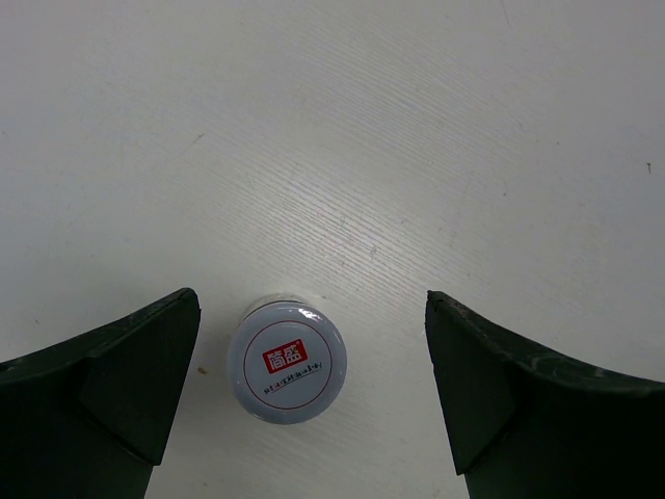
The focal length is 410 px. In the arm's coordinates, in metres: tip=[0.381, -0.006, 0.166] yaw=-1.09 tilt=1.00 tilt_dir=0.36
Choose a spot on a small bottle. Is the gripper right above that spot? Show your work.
Small bottle: at (287, 352)
Spot straight below the gripper: (291, 298)
Error right in the image ~ -0.002 m
Error up in the image ~ -0.027 m
Image right, in the arm's axes = (cos(yaw), sin(yaw)) = (cos(-1.09), sin(-1.09)) = (0.462, -0.887)
Image up, in the arm's axes = (-sin(yaw), cos(yaw)) = (0.887, 0.462)
Move = error right * image right + error up * image up = -0.002 * (0.462, -0.887) + (-0.027) * (0.887, 0.462) = (-0.025, -0.011) m
Goal = tip + move = (0.381, -0.006) + (-0.025, -0.011) = (0.356, -0.017) m
Distance to move = sqrt((-0.025)**2 + (-0.011)**2) = 0.027 m
Lined up (within 0.02 m)? 0.027 >= 0.02, so no
